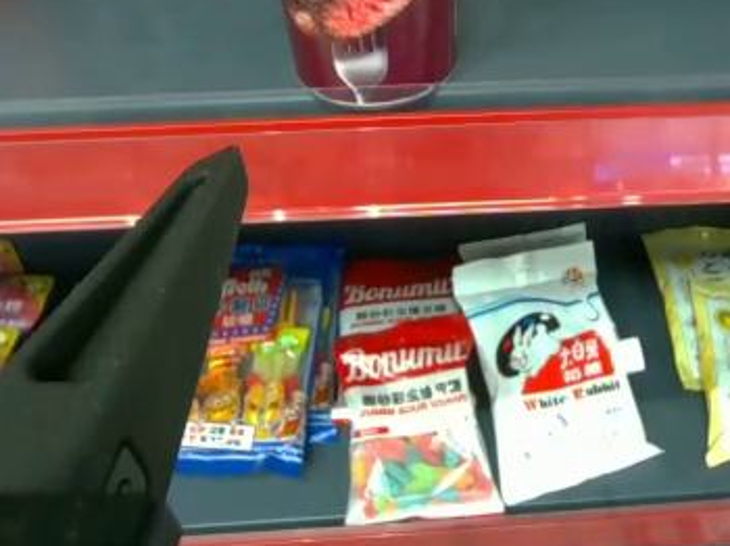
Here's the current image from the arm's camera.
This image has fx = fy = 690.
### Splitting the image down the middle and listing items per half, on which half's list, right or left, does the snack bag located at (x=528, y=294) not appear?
left

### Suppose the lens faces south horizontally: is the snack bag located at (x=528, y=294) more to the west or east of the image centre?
west

